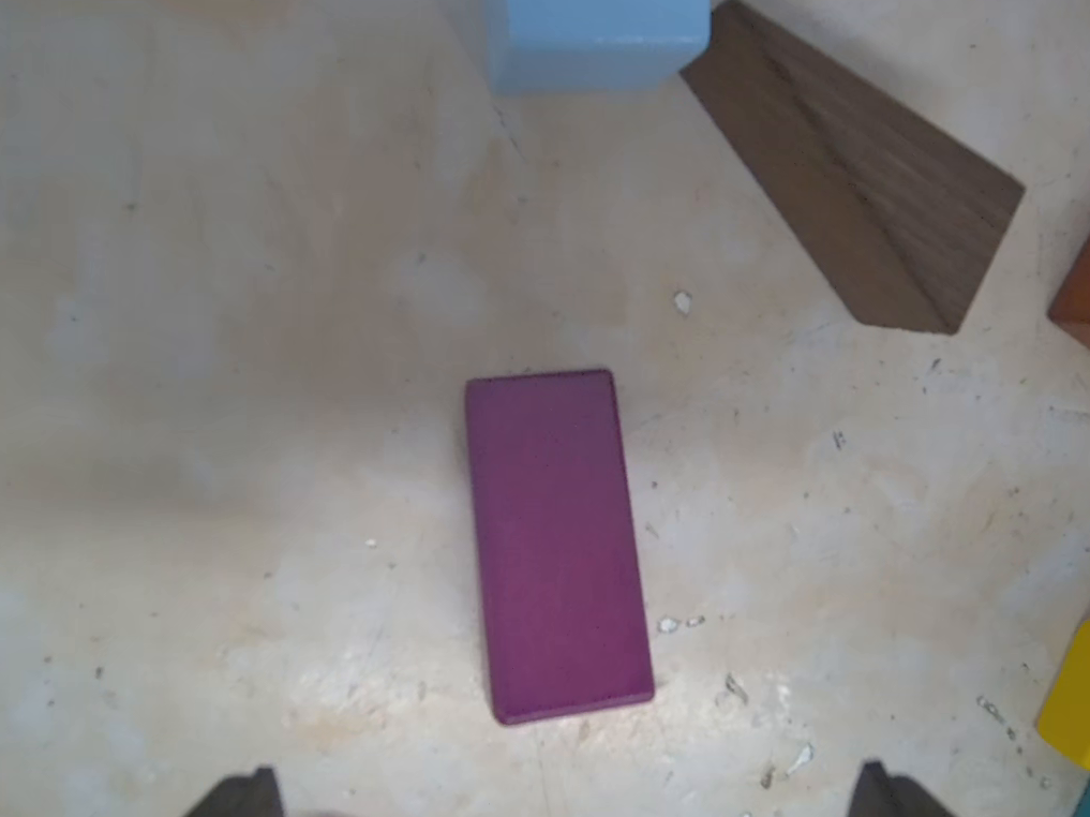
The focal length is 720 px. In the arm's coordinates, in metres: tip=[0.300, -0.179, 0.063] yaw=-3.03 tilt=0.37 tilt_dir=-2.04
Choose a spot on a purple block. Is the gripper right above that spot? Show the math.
Purple block: pixel (556, 544)
Where the gripper would land: (506, 664)
Gap right in the image ≈ 0.010 m
Gap up in the image ≈ 0.018 m
Image right, in the arm's axes = (cos(yaw), sin(yaw)) = (cos(-3.03), sin(-3.03)) = (-0.994, -0.111)
Image up, in the arm's axes = (-sin(yaw), cos(yaw)) = (0.111, -0.994)
Move = gap right × image right + gap up × image up = 0.010 × (-0.994, -0.111) + 0.018 × (0.111, -0.994) = (-0.008, -0.019) m
Target = tip + move = (0.300, -0.179) + (-0.008, -0.019) = (0.292, -0.198) m
Length of the move = √((-0.008)² + (-0.019)²) = 0.021 m
Lined up (within 0.02 m)? 0.021 ≥ 0.02, so no
